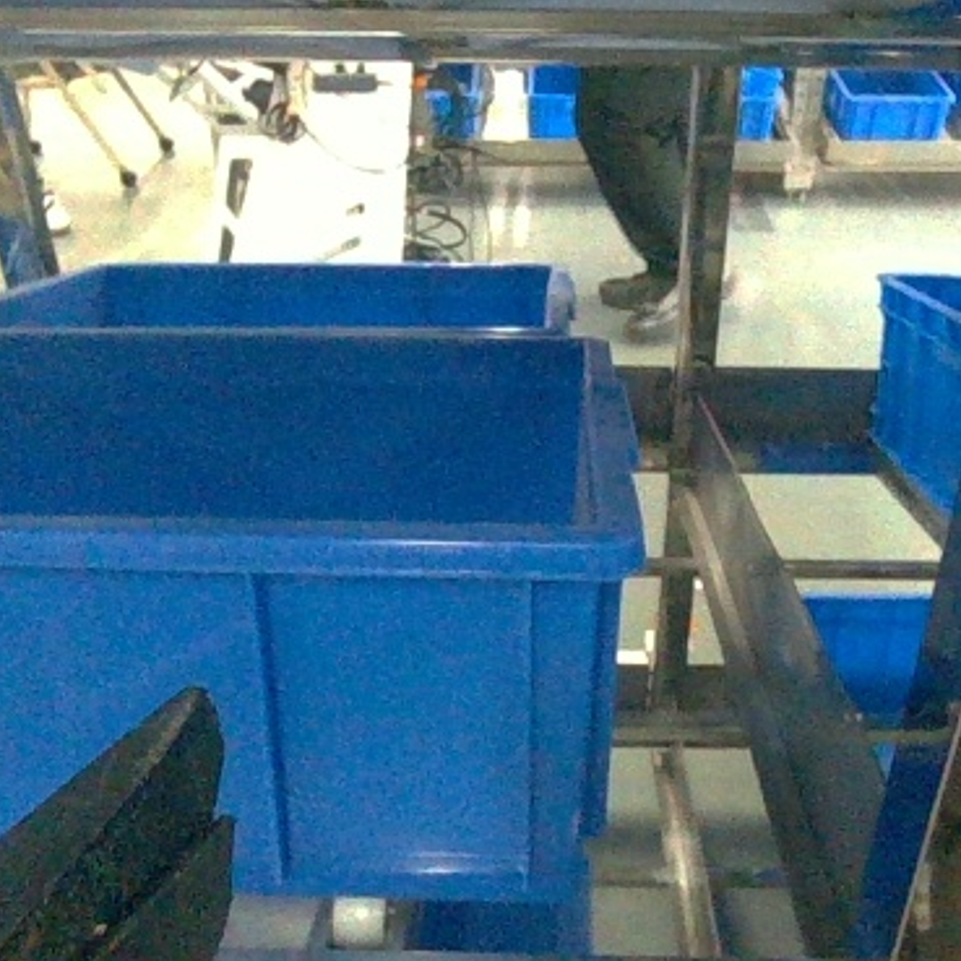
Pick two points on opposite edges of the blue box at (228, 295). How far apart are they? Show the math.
Real span: about 47.5 cm
Endpoints: (6, 294), (574, 298)
Apparent span = sqrt((574 - 6)^2 + (298 - 294)^2) = 568 px
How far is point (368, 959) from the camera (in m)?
0.421
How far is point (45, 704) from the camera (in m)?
0.405
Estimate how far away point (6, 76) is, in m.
0.923
